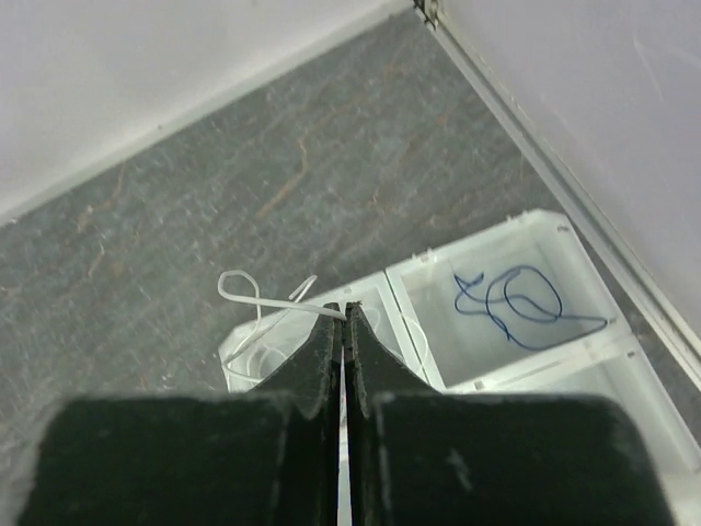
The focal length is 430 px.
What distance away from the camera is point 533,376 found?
12.84 inches

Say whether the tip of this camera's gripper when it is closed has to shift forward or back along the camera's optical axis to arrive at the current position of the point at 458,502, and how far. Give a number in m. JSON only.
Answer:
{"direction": "back", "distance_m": 0.117}

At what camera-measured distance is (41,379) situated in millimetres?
482

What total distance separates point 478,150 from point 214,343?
0.357 metres

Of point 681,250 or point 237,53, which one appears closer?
point 681,250

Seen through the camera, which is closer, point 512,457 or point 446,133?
point 512,457

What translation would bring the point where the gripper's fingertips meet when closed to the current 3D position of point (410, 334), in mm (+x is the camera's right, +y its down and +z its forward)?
(53, 40, 202)

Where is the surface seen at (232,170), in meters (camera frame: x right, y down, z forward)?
(-0.141, -0.113, 0.519)

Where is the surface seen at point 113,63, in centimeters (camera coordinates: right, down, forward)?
(-26.2, -22.3, 47.2)

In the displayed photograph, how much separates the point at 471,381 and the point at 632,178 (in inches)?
10.05

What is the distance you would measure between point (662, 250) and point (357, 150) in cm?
32.9

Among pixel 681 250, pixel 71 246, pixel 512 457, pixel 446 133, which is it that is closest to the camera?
pixel 512 457

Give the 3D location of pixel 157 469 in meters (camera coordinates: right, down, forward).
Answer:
(-0.014, 0.015, 0.031)

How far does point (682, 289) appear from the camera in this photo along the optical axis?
41.1cm

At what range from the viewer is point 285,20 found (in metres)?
0.523

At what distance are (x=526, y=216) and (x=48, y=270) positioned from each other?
1.795 feet

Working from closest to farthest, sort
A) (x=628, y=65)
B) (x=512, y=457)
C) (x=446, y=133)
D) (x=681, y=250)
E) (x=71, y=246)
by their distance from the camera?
(x=512, y=457)
(x=628, y=65)
(x=681, y=250)
(x=446, y=133)
(x=71, y=246)

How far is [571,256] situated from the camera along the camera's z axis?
0.382 metres

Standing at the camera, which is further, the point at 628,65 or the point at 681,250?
the point at 681,250

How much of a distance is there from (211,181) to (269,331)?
0.230 metres

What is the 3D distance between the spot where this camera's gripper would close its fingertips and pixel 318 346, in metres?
0.045

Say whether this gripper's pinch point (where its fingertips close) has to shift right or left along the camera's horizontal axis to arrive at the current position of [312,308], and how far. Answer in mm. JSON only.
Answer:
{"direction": "left", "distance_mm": 28}

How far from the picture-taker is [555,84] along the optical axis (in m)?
0.440

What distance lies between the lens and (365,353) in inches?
3.96

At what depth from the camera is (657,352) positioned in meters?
0.386

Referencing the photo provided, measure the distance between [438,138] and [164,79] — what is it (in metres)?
0.338

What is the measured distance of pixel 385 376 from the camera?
8.7 cm
